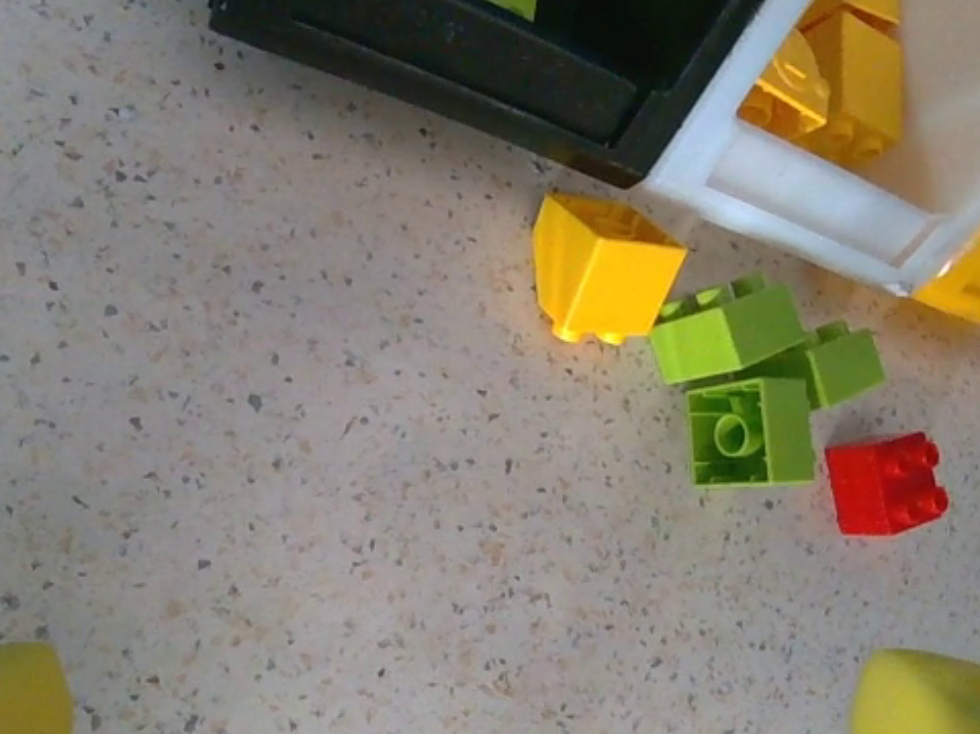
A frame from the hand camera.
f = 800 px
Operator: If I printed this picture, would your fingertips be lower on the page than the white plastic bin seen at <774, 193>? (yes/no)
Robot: Yes.
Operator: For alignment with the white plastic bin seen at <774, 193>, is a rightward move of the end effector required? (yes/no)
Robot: Yes.
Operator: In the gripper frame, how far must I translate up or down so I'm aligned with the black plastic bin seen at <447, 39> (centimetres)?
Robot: up by 6.3
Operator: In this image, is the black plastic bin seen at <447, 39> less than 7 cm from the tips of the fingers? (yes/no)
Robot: No.
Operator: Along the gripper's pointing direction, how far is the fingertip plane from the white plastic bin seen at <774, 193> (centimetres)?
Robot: 17.0
